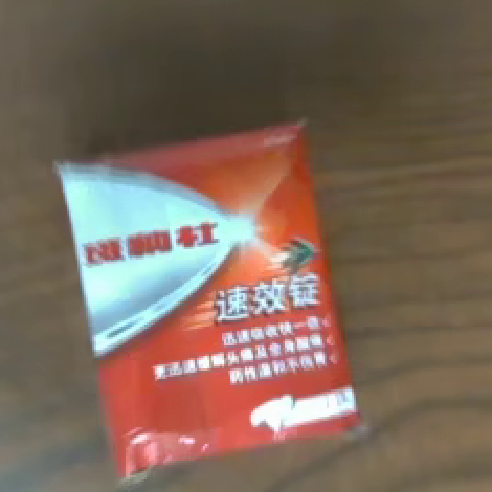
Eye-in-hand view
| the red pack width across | 6.5 cm |
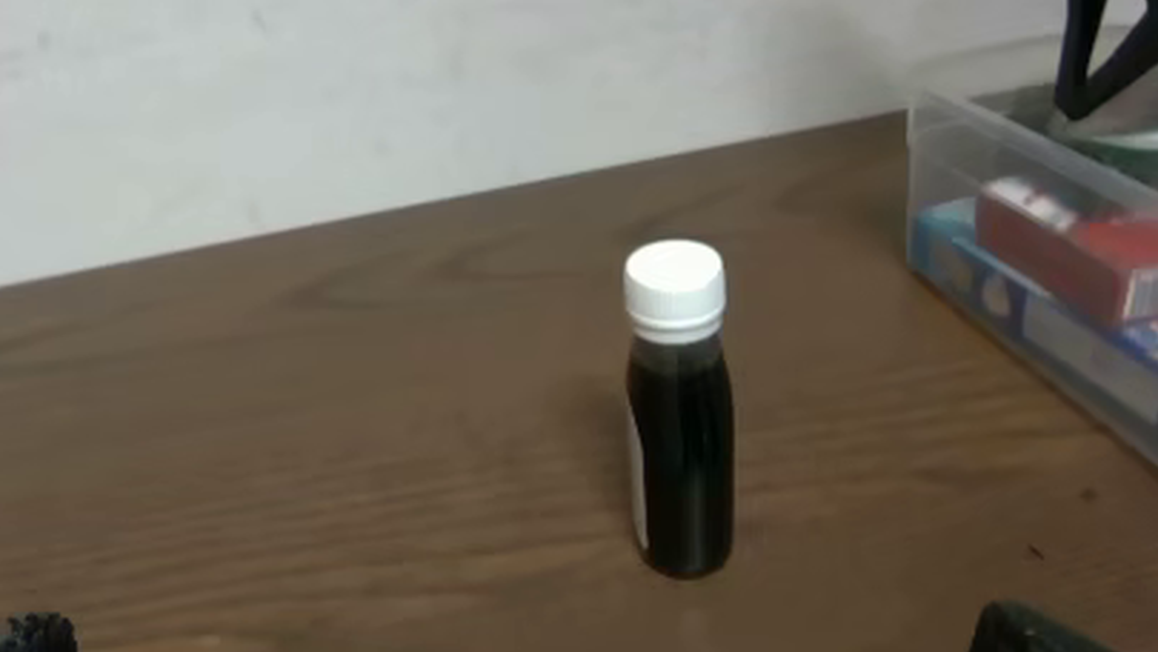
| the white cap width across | 3.0 cm |
